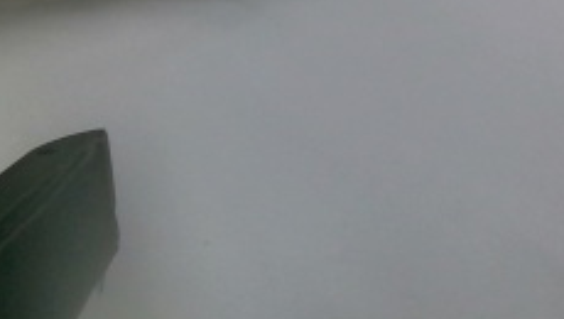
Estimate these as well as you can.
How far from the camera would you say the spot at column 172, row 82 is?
Approximately 29.5 cm
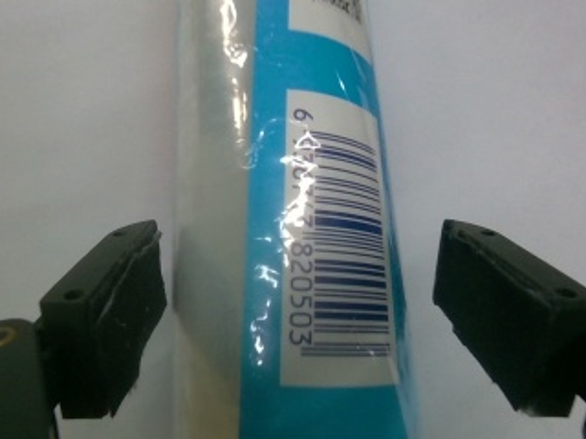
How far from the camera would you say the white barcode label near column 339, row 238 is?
Approximately 8.6 cm
